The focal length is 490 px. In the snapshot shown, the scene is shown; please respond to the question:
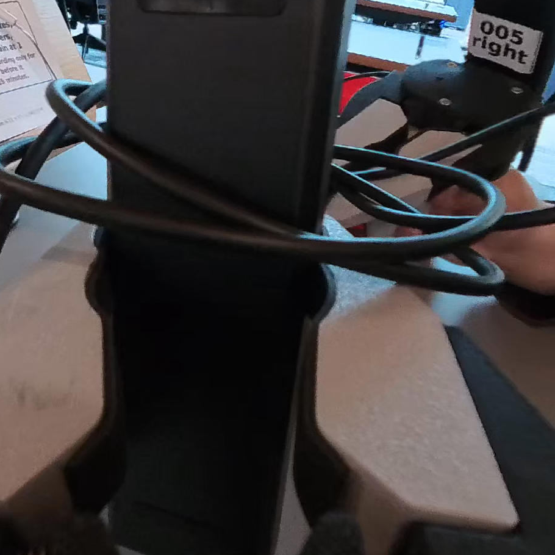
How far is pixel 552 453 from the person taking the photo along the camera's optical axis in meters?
0.076

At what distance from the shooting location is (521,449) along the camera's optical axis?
2.97 inches

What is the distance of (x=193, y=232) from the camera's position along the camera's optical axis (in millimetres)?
93

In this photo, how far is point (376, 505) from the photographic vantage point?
0.068m

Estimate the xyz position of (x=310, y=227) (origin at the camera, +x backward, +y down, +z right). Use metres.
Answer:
(-0.103, -0.011, 0.006)

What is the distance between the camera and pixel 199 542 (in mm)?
134

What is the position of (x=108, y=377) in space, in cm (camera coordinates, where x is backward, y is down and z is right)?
(-7.8, 1.6, -2.8)

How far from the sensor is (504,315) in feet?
1.355

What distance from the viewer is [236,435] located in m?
0.122

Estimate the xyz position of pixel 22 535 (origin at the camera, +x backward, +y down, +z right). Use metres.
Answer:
(-0.061, 0.033, -0.034)

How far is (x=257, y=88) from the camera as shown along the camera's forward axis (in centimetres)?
9.2

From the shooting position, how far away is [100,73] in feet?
6.406
